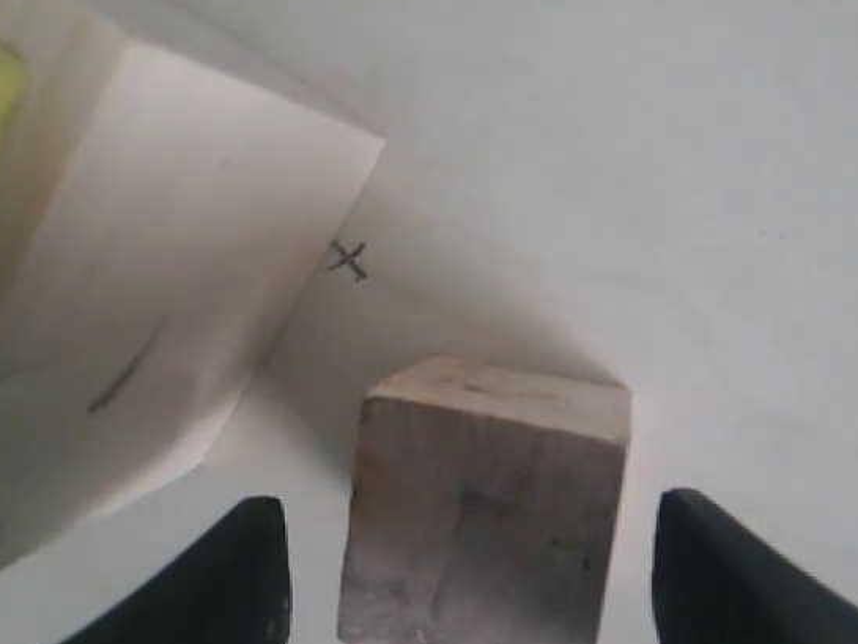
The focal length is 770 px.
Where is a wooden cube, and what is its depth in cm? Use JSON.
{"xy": [487, 492], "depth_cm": 11.1}
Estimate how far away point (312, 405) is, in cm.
16.4
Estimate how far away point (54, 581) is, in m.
0.186
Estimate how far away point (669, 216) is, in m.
0.143
